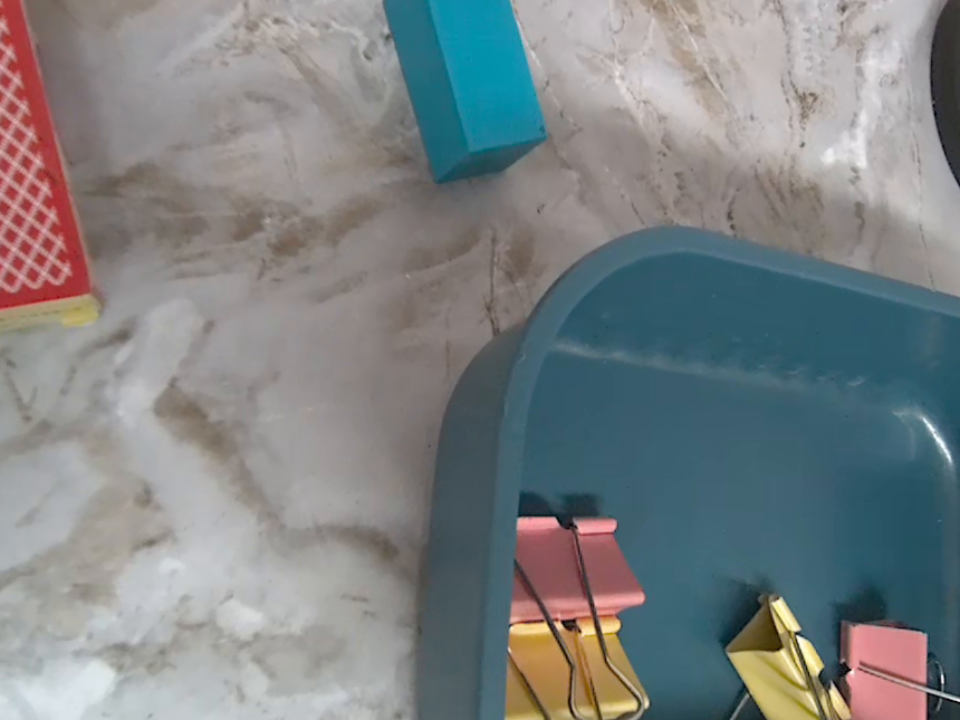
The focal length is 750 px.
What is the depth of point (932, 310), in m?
0.211
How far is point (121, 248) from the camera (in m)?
0.176
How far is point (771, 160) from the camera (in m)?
0.276
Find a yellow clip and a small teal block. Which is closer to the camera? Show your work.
Yellow clip: at (769, 670), depth: about 23.3 cm
Small teal block: at (449, 5), depth: about 19.2 cm
Depths: 19.2 < 23.3
Closer to the camera: small teal block
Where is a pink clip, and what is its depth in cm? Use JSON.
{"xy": [553, 548], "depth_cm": 20.8}
